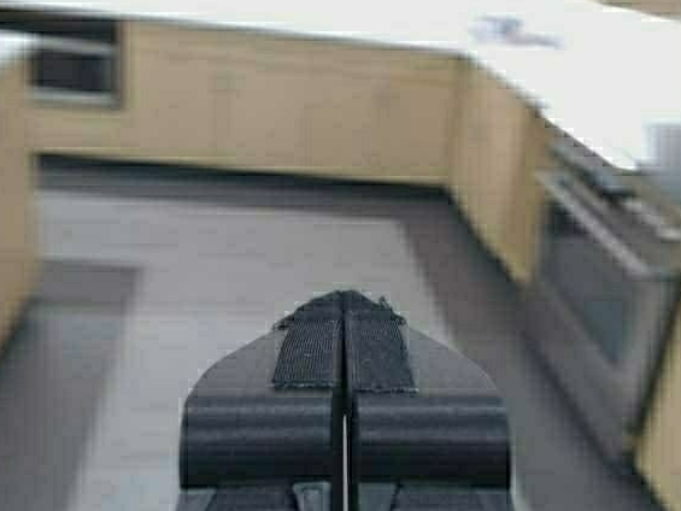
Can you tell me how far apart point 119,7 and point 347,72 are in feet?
3.54

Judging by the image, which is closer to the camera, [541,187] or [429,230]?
[541,187]

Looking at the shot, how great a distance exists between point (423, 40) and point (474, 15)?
0.34m

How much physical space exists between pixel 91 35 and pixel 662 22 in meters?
2.46

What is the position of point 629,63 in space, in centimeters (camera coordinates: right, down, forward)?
(120.5, -80.2, 333.8)

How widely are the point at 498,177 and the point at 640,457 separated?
4.797 feet

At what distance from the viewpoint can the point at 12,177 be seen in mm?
2349

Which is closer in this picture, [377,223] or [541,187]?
[541,187]

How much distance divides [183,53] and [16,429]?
2215 mm

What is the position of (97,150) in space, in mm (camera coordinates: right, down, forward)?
(-1183, -513, 3923)

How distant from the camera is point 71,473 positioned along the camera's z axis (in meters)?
1.94

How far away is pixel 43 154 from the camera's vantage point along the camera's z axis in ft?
12.92

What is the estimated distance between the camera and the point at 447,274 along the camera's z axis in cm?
329.1

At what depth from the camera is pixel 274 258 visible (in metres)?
3.24

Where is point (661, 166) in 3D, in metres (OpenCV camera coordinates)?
(0.889, -0.246, 2.211)

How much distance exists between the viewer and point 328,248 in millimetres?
3395

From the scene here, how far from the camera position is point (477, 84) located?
3.55m

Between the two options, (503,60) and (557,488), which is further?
(503,60)

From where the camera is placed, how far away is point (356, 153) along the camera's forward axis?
13.207ft

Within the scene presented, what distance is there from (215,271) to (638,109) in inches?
66.33

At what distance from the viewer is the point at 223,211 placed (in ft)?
11.98
